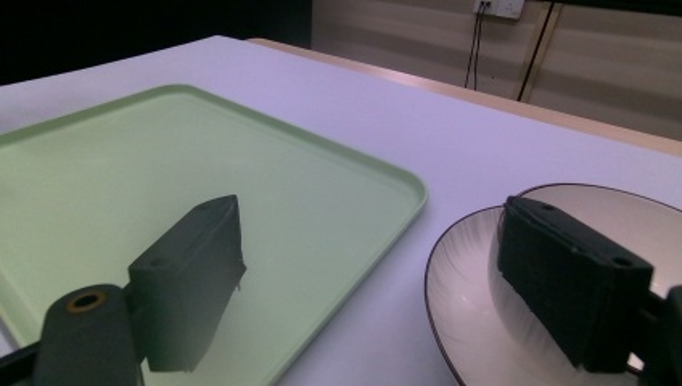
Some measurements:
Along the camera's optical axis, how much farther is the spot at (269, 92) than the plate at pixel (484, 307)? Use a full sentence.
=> The depth of the spot at (269, 92) exceeds that of the plate at pixel (484, 307) by 10.2 inches.
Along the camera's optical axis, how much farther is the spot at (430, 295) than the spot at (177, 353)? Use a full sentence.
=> The depth of the spot at (430, 295) exceeds that of the spot at (177, 353) by 4.7 inches.
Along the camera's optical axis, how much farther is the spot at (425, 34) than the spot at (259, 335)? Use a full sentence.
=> The depth of the spot at (425, 34) exceeds that of the spot at (259, 335) by 52.7 inches.
